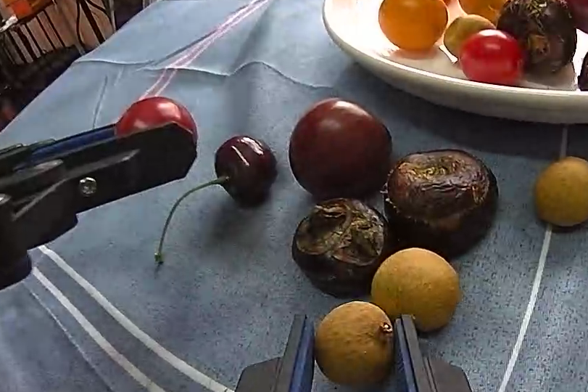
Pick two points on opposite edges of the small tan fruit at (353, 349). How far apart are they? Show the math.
Actual size ≈ 2.4 cm
Endpoints: (353, 301), (353, 386)
Size in the image = 386 − 301 = 85 px
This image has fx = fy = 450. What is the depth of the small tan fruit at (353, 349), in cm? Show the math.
Distance from the camera = focal length × actual size ÷ size in the image = 450 × 2.4 ÷ 85 = 12.7 cm
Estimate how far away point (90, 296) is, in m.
0.18
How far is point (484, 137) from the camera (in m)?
0.19
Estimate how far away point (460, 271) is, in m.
0.15
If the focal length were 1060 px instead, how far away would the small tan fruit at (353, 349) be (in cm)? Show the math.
Distance from the camera = focal length × actual size ÷ size in the image = 1060 × 2.4 ÷ 85 = 29.9 cm
